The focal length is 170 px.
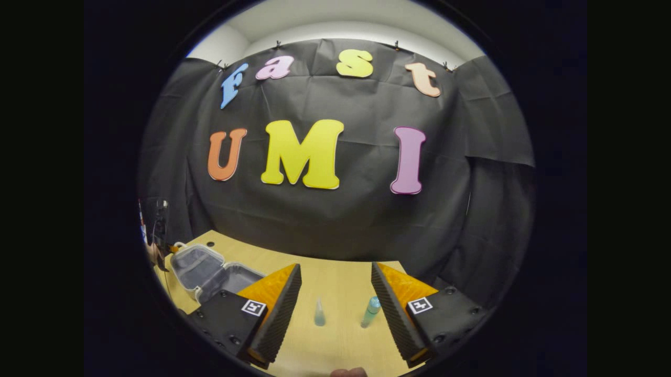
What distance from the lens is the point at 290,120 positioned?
652 millimetres

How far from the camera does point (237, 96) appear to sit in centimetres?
62.5

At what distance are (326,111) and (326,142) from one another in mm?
157

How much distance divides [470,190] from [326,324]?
0.954 meters

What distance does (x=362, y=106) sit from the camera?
0.612m

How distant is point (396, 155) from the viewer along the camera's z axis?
2.143ft

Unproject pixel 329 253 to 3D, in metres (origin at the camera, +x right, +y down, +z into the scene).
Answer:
(-0.025, 0.266, 0.794)

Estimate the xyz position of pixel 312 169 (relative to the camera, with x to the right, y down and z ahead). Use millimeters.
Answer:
(-93, -164, 694)

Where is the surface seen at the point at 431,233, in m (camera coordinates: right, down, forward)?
(0.466, 0.160, 0.734)

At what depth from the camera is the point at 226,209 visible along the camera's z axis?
0.777 meters

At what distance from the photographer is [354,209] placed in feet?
2.339

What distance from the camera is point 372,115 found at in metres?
0.619

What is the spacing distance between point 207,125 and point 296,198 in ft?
2.429

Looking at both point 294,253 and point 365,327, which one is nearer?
point 365,327

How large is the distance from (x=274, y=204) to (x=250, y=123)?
469 millimetres

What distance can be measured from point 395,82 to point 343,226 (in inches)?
31.77

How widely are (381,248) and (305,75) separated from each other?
1008 mm

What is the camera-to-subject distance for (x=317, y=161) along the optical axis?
68.3 cm

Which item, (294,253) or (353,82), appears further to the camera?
(294,253)

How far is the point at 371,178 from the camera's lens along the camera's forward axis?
67.8cm

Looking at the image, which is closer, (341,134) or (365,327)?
(365,327)
